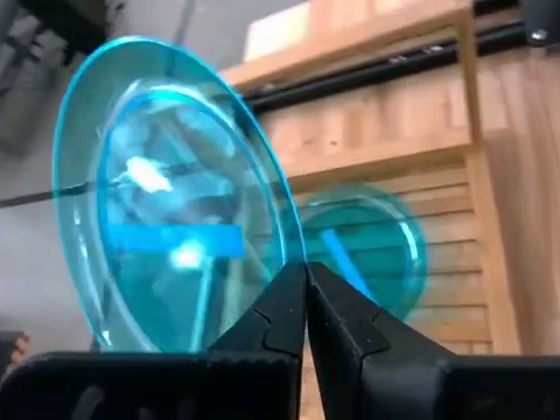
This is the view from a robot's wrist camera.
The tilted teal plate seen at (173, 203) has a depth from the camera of 14.9 cm.
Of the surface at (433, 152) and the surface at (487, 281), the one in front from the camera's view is the surface at (487, 281).
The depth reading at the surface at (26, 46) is 323.5 cm.
